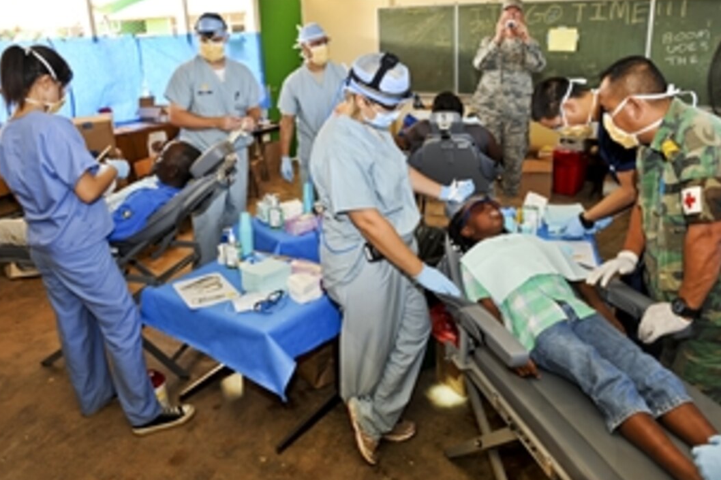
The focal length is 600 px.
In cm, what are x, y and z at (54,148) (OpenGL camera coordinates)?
(-97, 29, -189)

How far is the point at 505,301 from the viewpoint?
1.94 m

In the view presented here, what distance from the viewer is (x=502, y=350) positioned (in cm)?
161

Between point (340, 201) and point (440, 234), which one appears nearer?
point (340, 201)

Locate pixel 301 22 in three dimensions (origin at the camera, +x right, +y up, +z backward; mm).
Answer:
(-676, 2494, -6843)

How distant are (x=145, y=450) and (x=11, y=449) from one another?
538 millimetres

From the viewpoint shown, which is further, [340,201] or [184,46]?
[184,46]

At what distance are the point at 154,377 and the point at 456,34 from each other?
419 cm

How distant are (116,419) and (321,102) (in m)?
2.03

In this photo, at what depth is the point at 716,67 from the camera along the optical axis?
9.16 feet

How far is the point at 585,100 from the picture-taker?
6.52 feet

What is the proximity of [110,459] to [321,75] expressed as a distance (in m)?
2.32

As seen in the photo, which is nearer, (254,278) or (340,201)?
(340,201)

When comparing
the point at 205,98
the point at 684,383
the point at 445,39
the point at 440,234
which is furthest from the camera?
the point at 445,39

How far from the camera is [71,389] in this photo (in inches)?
105

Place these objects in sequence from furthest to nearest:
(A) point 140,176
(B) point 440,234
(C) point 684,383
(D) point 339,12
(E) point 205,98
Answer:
(D) point 339,12 > (A) point 140,176 > (E) point 205,98 > (B) point 440,234 > (C) point 684,383

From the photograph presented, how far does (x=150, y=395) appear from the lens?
2306 millimetres

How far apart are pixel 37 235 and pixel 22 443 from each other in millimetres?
882

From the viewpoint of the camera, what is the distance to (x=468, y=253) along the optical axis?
2035mm

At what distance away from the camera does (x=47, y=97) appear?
195cm

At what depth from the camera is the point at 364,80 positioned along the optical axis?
174 centimetres

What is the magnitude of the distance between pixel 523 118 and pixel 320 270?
320 centimetres

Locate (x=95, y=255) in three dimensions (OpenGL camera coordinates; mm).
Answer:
(-936, -55, -2102)
